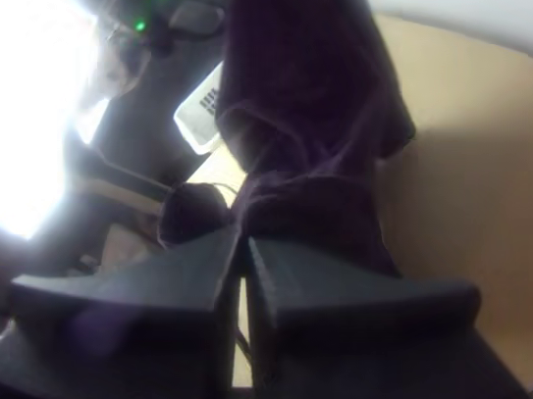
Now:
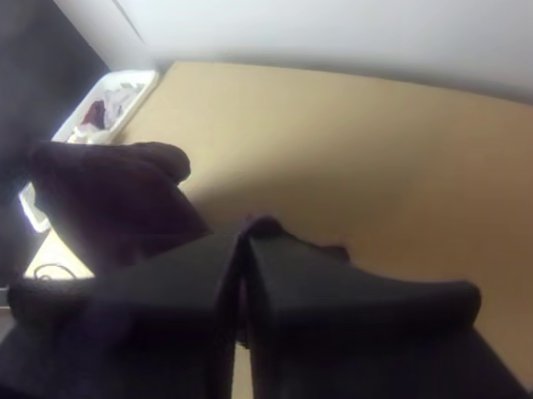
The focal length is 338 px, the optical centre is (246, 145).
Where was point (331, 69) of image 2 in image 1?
[496, 41]
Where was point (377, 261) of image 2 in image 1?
[525, 223]
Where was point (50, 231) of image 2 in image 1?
[212, 154]
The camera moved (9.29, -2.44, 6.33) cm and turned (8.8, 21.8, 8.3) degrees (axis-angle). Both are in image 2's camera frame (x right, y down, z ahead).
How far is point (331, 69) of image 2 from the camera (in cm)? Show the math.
In image 1: (496, 41)
Lens distortion: too large to triangulate
Depth ≈ 80.1 cm
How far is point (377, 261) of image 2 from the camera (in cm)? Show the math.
In image 1: (525, 223)
Lens distortion: too large to triangulate
Depth ≈ 40.0 cm
